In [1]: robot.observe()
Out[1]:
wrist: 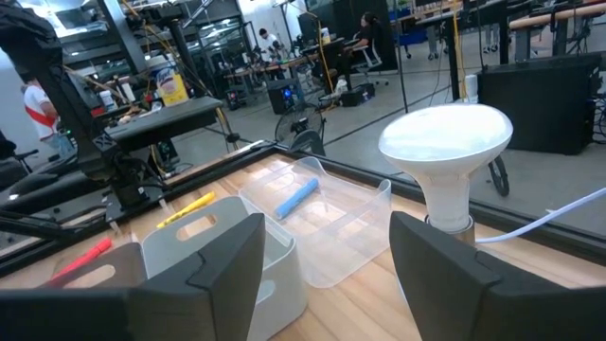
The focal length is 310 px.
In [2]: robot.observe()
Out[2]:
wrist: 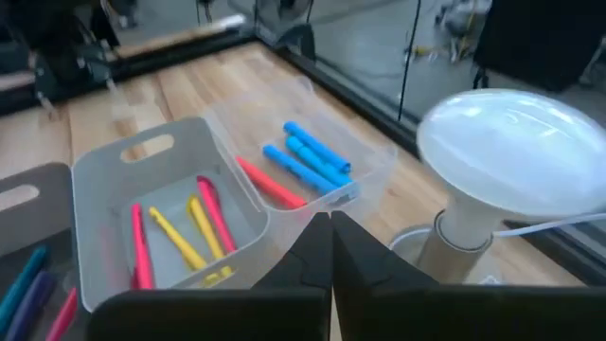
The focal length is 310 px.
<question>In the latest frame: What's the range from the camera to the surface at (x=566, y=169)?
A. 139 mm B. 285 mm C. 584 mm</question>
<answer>A</answer>
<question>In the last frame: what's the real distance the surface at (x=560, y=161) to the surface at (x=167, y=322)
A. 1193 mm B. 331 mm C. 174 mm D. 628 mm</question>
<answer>C</answer>
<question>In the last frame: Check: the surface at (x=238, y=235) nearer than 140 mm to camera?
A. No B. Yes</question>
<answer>A</answer>
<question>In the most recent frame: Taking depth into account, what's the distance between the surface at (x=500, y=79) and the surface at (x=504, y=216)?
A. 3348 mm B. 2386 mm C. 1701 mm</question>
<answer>B</answer>
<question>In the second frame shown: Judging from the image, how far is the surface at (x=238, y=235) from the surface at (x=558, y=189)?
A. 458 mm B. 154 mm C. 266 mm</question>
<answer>C</answer>
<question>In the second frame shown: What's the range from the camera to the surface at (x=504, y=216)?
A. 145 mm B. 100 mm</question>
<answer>A</answer>
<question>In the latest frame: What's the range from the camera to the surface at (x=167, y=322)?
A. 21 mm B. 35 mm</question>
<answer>B</answer>
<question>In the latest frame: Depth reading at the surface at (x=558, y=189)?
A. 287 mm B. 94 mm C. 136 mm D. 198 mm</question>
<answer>C</answer>
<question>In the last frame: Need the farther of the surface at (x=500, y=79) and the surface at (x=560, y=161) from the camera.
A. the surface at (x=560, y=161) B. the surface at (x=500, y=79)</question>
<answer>B</answer>
